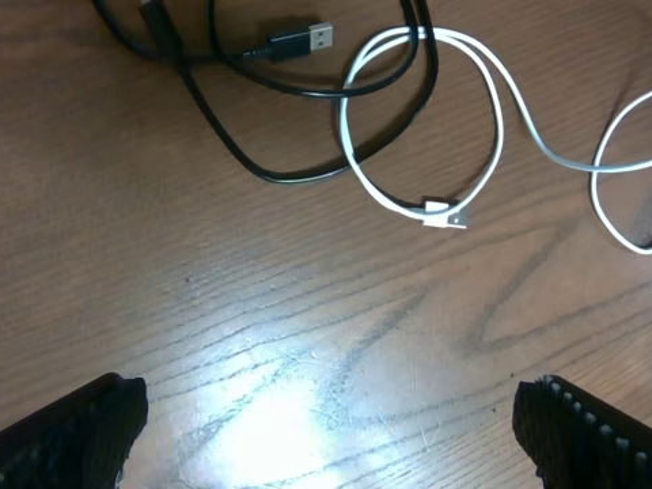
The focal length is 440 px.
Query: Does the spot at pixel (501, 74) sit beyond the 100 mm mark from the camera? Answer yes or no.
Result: yes
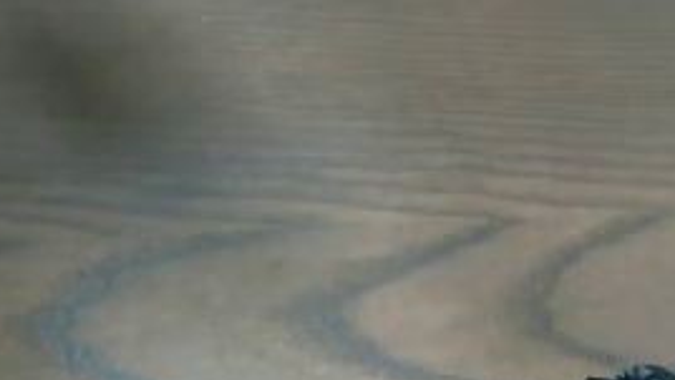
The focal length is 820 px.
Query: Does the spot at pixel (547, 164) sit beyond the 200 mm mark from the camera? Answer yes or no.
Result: yes
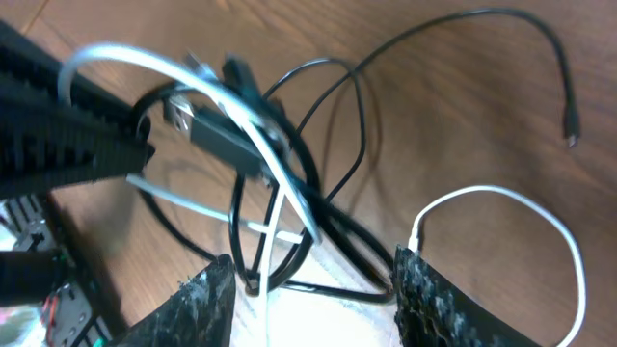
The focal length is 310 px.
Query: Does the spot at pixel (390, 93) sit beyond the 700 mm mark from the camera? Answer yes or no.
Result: no
